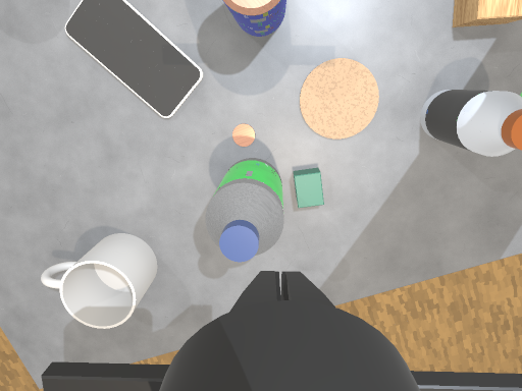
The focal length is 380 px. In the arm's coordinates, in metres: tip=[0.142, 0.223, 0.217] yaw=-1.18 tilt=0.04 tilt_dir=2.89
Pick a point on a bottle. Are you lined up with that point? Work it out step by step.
Bottle: at (247, 210)
Where the gripper would land: (278, 155)
Error right in the picture ~ -0.025 m
Error up in the picture ~ -0.020 m
Picture right, in the arm's axes = (cos(yaw), sin(yaw)) = (cos(-1.18), sin(-1.18)) = (0.381, -0.925)
Picture up, in the arm's axes = (-sin(yaw), cos(yaw)) = (0.925, 0.381)
Move = error right * picture right + error up * picture up = -0.025 * (0.381, -0.925) + (-0.020) * (0.925, 0.381) = (-0.028, 0.016) m
Goal = tip + move = (0.142, 0.223) + (-0.028, 0.016) = (0.114, 0.239) m
Distance to move = sqrt((-0.028)**2 + 0.016**2) = 0.032 m
Lined up (within 0.02 m)? 0.032 >= 0.02, so no
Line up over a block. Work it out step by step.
Block: at (308, 187)
Where the gripper would land: (278, 155)
Error right in the picture ~ 0.034 m
Error up in the picture ~ -0.031 m
Picture right, in the arm's axes = (cos(yaw), sin(yaw)) = (cos(-1.18), sin(-1.18)) = (0.381, -0.925)
Picture up, in the arm's axes = (-sin(yaw), cos(yaw)) = (0.925, 0.381)
Move = error right * picture right + error up * picture up = 0.034 * (0.381, -0.925) + (-0.031) * (0.925, 0.381) = (-0.016, -0.043) m
Goal = tip + move = (0.142, 0.223) + (-0.016, -0.043) = (0.126, 0.180) m
Distance to move = sqrt((-0.016)**2 + (-0.043)**2) = 0.046 m
Lined up before moving (within 0.02 m)? 0.046 >= 0.02, so no
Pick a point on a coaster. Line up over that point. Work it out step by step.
Coaster: at (338, 98)
Where the gripper would land: (278, 155)
Error right in the picture ~ 0.064 m
Error up in the picture ~ 0.064 m
Picture right, in the arm's axes = (cos(yaw), sin(yaw)) = (cos(-1.18), sin(-1.18)) = (0.381, -0.925)
Picture up, in the arm's axes = (-sin(yaw), cos(yaw)) = (0.925, 0.381)
Move = error right * picture right + error up * picture up = 0.064 * (0.381, -0.925) + 0.064 * (0.925, 0.381) = (0.084, -0.035) m
Goal = tip + move = (0.142, 0.223) + (0.084, -0.035) = (0.226, 0.188) m
Distance to move = sqrt(0.084**2 + (-0.035)**2) = 0.091 m
Lined up before moving (within 0.02 m)? 0.091 >= 0.02, so no
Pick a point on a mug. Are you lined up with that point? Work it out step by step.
Mug: at (102, 284)
Where the gripper would land: (278, 155)
Error right in the picture ~ -0.220 m
Error up in the picture ~ -0.169 m
Picture right, in the arm's axes = (cos(yaw), sin(yaw)) = (cos(-1.18), sin(-1.18)) = (0.381, -0.925)
Picture up, in the arm's axes = (-sin(yaw), cos(yaw)) = (0.925, 0.381)
Move = error right * picture right + error up * picture up = -0.220 * (0.381, -0.925) + (-0.169) * (0.925, 0.381) = (-0.240, 0.139) m
Goal = tip + move = (0.142, 0.223) + (-0.240, 0.139) = (-0.098, 0.362) m
Distance to move = sqrt((-0.240)**2 + 0.139**2) = 0.277 m
Lined up (within 0.02 m)? 0.277 >= 0.02, so no
